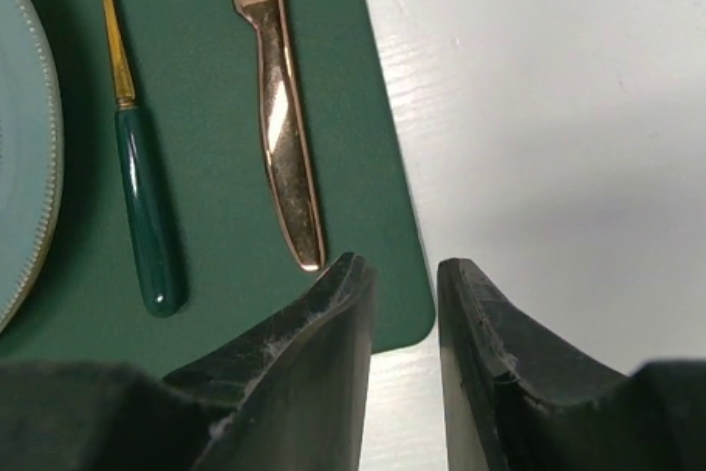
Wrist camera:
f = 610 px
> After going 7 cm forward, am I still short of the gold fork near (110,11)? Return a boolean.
True
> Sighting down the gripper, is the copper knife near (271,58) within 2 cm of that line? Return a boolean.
False
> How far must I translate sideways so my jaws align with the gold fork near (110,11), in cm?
Left: 11.3 cm
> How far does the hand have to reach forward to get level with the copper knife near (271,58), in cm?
10.2 cm
